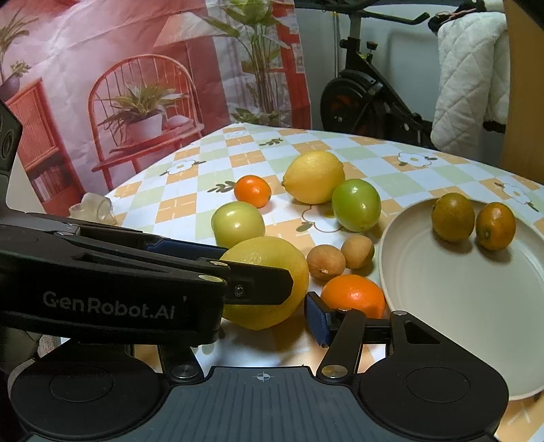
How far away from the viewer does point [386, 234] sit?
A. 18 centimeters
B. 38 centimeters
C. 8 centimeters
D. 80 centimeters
A. 18 centimeters
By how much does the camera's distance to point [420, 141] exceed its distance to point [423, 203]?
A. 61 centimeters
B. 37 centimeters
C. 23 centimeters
A. 61 centimeters
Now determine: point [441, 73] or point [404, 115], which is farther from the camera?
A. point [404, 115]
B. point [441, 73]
A. point [404, 115]
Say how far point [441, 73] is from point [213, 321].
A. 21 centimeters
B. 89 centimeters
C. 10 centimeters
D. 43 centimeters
B. 89 centimeters
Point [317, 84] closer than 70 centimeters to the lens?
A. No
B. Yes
A. No
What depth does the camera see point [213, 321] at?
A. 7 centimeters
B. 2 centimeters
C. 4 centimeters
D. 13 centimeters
A. 7 centimeters
